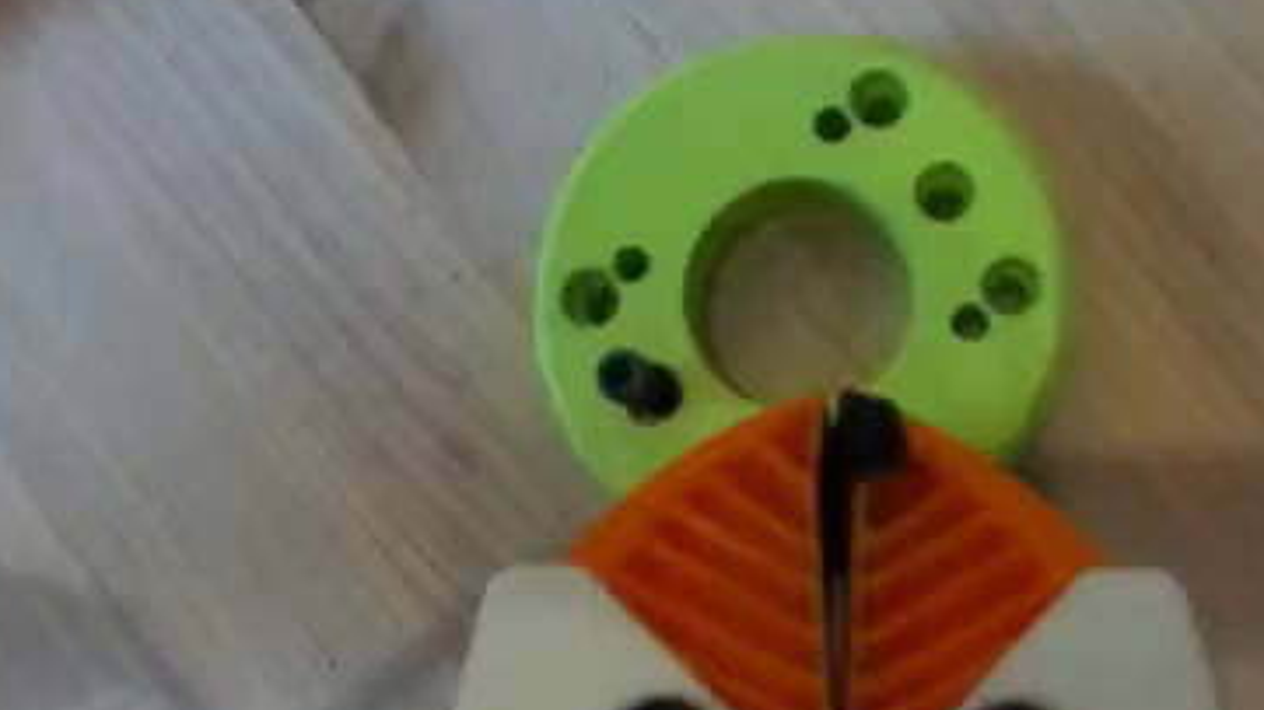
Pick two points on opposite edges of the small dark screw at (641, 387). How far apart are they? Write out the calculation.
Physical span ≈ 1.5 cm
Edge pixels: (603, 358), (672, 411)
Apparent span = sqrt((672 - 603)^2 + (411 - 358)^2) = 87 px
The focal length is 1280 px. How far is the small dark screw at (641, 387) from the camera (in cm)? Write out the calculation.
Depth = focal length * physical span / apparent span = 1280 * 1.5 / 87 = 22.1 cm
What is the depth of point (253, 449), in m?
0.24
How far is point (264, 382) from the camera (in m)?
0.24
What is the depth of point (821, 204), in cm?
23.4
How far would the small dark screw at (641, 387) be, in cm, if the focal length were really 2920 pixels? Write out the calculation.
Depth = focal length * physical span / apparent span = 2920 * 1.5 / 87 = 50.3 cm
